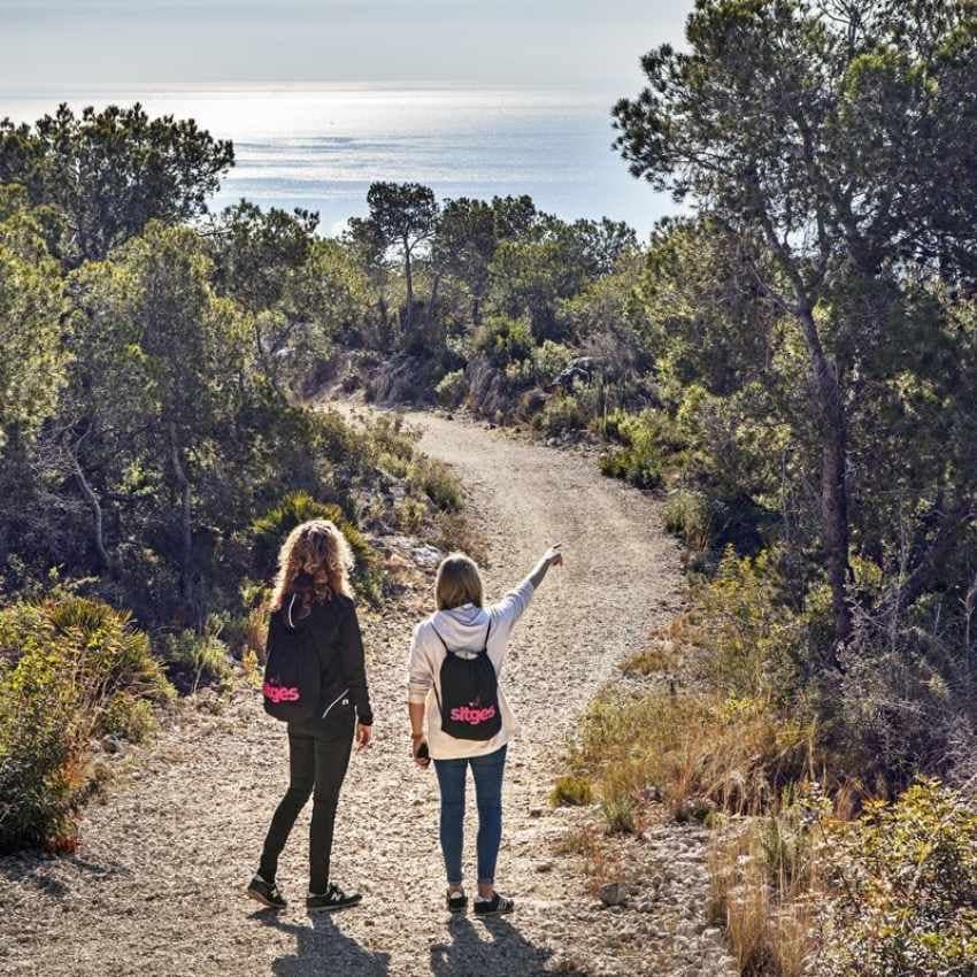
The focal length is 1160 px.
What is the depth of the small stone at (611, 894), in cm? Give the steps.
Opposite edges: (597, 894), (627, 894)
Actual size ≈ 17.2 cm
Apparent size = 627 - 597 = 30 px
Distance from the camera = focal length · actual size / apparent size = 1160 · 17.2 / 30 = 665.1 cm
